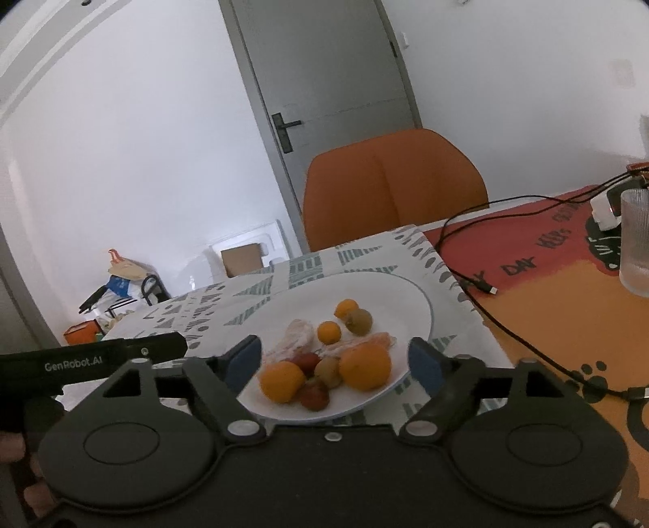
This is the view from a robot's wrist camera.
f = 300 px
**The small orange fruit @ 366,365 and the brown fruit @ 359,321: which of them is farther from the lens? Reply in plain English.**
I think the brown fruit.

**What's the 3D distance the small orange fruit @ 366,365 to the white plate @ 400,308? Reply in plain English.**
Best guess: 8.6 cm.

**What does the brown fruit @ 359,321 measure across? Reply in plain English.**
2.7 cm or so.

